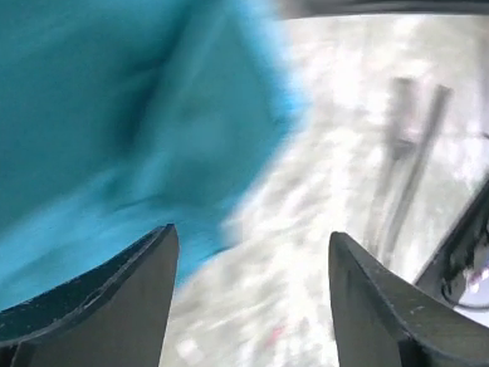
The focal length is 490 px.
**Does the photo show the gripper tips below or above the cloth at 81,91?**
below

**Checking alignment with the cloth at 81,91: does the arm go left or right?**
left

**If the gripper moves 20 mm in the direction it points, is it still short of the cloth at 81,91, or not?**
yep

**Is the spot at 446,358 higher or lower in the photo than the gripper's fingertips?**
lower

